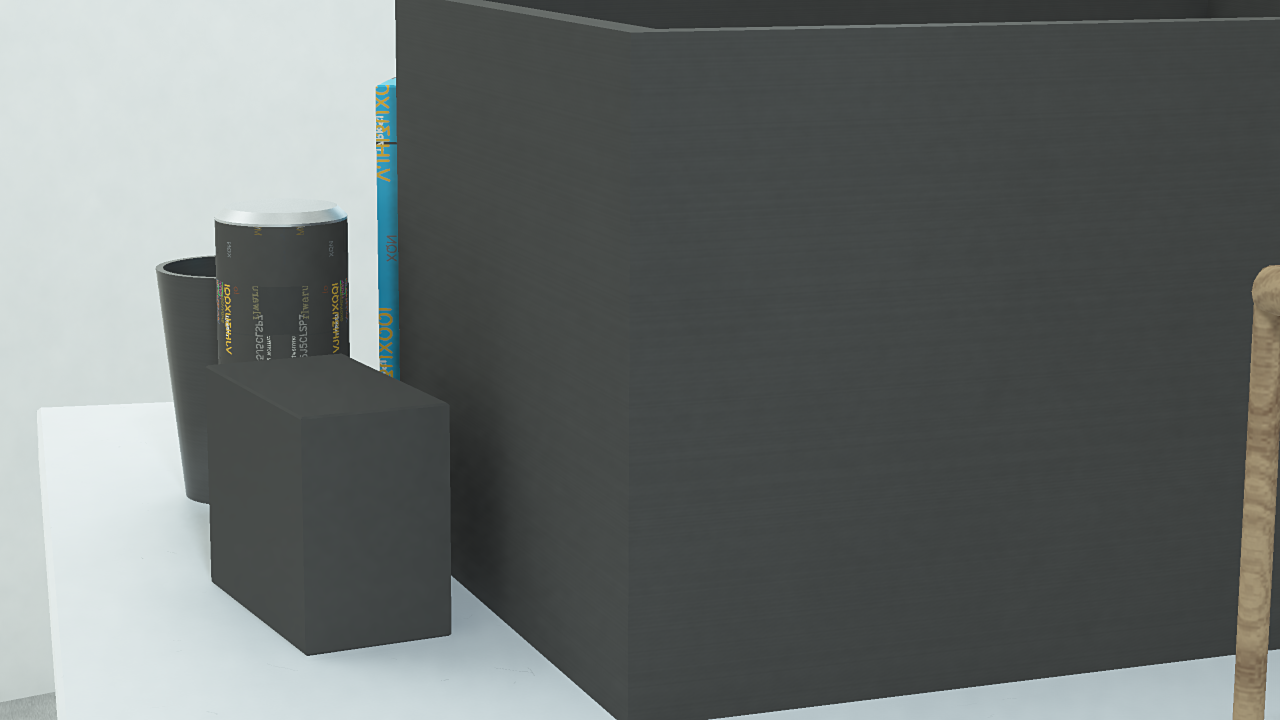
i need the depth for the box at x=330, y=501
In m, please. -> 0.880 metres.
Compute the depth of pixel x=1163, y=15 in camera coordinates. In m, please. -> 1.122 metres.
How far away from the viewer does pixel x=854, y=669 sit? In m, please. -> 0.839 metres.
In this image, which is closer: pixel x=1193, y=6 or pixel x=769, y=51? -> Pixel x=769, y=51.
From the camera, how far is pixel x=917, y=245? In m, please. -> 0.819 metres.
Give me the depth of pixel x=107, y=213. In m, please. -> 3.375 metres.
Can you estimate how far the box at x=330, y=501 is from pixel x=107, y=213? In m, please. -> 2.577 metres.
